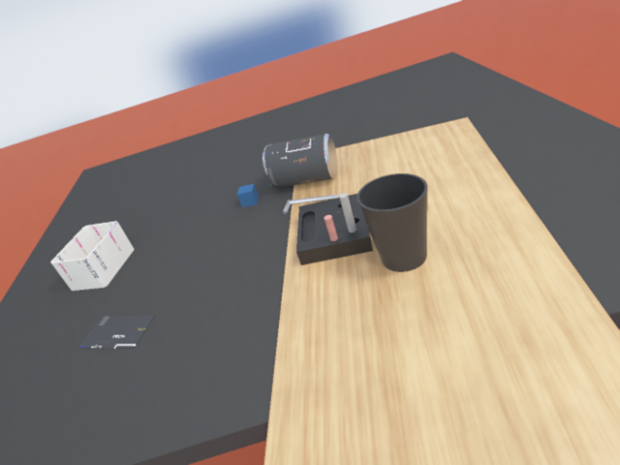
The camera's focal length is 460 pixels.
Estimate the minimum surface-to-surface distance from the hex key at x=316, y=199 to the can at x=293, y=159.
about 1.4 inches

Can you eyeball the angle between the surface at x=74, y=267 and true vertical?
about 0°

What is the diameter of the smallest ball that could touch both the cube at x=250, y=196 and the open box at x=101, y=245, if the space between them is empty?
about 7.4 inches

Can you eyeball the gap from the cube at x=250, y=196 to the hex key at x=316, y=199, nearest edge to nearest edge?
about 2.3 inches

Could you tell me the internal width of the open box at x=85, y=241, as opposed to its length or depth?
about 2.5 inches

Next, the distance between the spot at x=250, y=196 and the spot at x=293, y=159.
about 3.7 inches

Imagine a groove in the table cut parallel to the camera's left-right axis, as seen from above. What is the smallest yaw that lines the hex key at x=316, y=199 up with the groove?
about 11°

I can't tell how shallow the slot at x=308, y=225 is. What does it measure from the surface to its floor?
about 0.2 inches

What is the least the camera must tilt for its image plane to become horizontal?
about 57°

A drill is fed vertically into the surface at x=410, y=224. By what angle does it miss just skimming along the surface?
about 7°

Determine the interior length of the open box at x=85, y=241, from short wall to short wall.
about 3.5 inches

